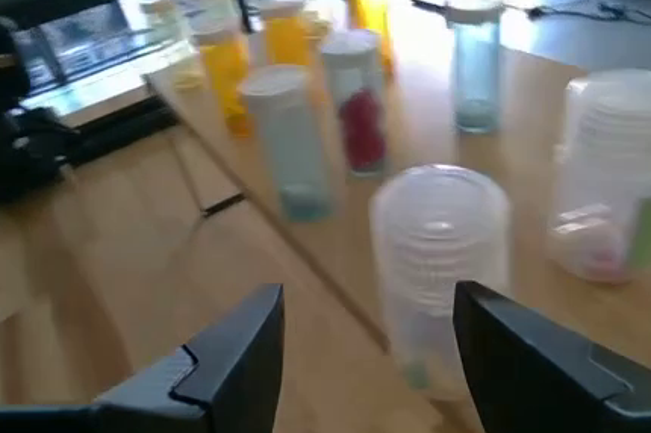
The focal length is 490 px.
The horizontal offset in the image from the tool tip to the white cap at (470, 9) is 49 mm right.
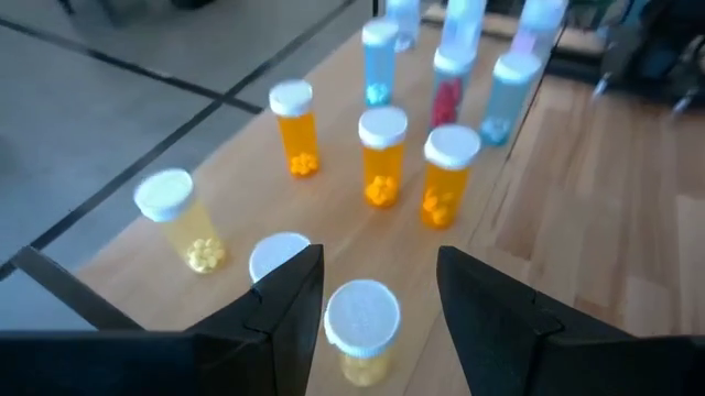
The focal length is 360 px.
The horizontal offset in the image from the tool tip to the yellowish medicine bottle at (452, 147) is 40 mm right.
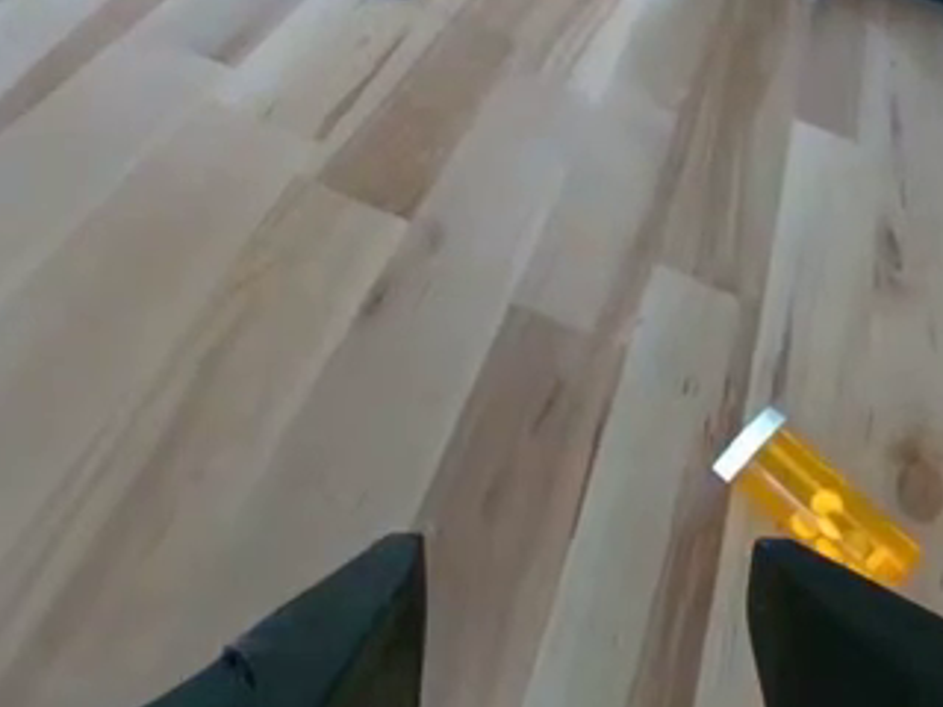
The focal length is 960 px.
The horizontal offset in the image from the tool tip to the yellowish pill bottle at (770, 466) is 68 mm right.
